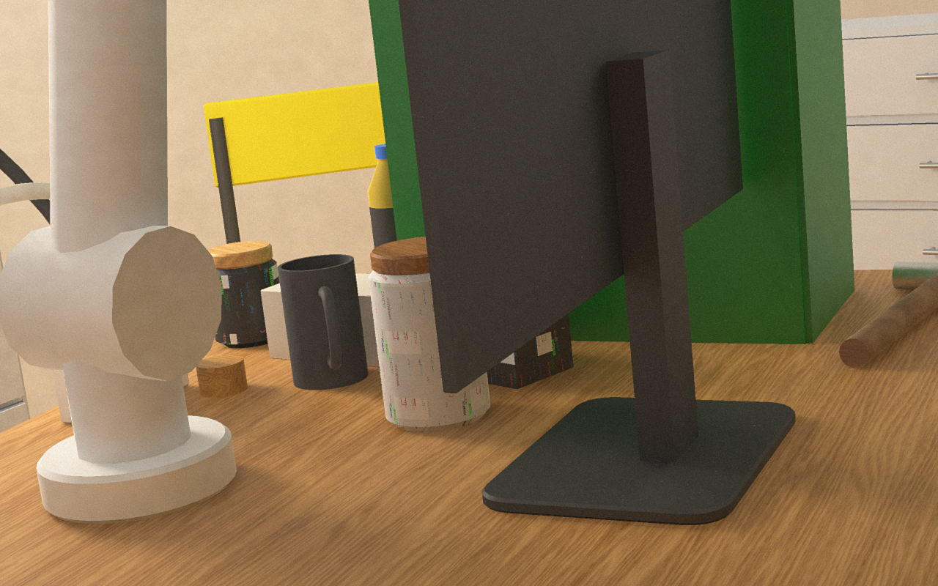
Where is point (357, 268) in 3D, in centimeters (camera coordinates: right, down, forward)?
(-30.1, -6.7, 405.2)

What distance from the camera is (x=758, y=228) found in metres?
1.27

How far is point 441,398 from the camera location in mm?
1144

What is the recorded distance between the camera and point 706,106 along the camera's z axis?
3.807ft

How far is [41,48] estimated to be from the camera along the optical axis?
12.407 ft

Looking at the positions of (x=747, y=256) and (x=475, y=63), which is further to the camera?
(x=747, y=256)

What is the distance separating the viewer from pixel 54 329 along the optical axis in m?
1.02

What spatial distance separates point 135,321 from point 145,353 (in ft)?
0.08

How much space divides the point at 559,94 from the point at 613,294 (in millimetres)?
480

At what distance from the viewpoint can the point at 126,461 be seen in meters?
1.05

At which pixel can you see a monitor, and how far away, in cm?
[577,215], 91.2 cm

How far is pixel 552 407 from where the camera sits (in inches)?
46.58

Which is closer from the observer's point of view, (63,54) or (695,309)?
(63,54)

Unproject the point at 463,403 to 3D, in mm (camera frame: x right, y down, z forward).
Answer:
(-4, 86, 1151)

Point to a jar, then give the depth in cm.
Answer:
(244, 291), 146.2 cm

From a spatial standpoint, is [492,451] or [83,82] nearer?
[83,82]

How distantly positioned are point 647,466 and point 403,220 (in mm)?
491

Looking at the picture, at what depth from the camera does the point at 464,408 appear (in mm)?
1153

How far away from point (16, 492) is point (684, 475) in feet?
1.65
